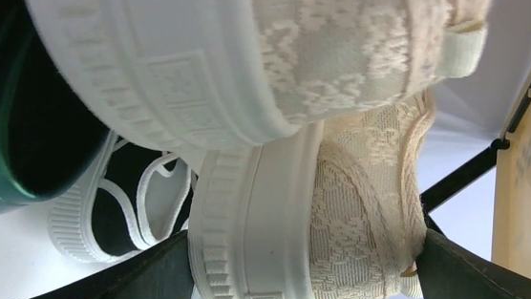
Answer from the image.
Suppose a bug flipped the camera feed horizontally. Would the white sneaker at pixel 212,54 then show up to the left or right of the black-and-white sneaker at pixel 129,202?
Left.

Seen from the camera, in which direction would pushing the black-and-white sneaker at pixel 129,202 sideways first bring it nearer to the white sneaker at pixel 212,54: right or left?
Right.

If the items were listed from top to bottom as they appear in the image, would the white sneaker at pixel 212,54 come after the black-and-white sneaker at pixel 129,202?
No.

